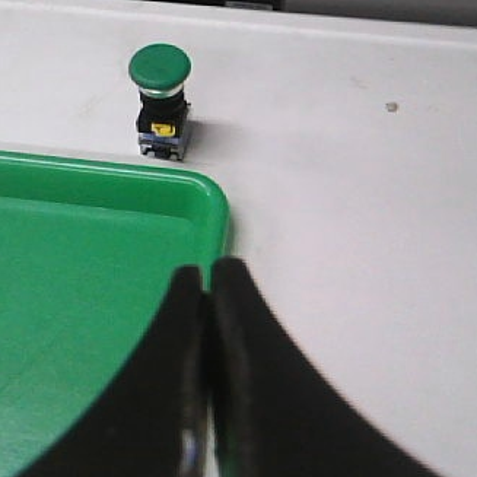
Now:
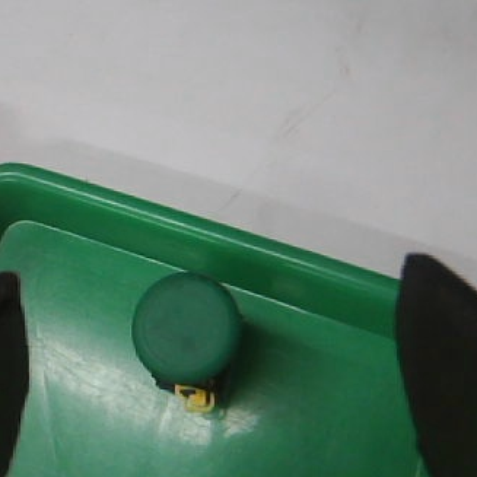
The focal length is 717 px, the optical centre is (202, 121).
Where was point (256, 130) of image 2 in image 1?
[64, 114]
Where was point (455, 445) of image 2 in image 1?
on the gripper
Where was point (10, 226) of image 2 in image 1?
out of view
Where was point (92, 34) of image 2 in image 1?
out of view
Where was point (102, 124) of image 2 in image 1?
out of view
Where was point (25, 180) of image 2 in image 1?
out of view
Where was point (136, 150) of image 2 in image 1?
out of view
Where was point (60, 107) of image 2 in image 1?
out of view
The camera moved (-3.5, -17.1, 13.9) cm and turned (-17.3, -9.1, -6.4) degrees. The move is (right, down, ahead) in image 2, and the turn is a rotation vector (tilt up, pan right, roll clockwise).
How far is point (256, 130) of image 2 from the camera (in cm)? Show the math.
Same point in image 1: (64, 114)
Lens distortion: small
Without the rotation = (64, 114) rotated by (17.3, 9.1, 6.4) degrees = (190, -118)
Parallax in y = -118 - 130 = -248 px
Pixels from centre = -118 - 121 = -239 px
Depth = (focal length * move down - pixels from centre * move ahead) / parallax = (717 * (-17.1) - (-239) * 13.9) / (-248) = (-12260.7 - (-3322.1)) / (-248) = -8938.6 / (-248) = 36.0 cm
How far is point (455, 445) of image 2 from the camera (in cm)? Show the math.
Same point in image 1: it moves with the camera, so can't triangulate
Depth: about 9.2 cm
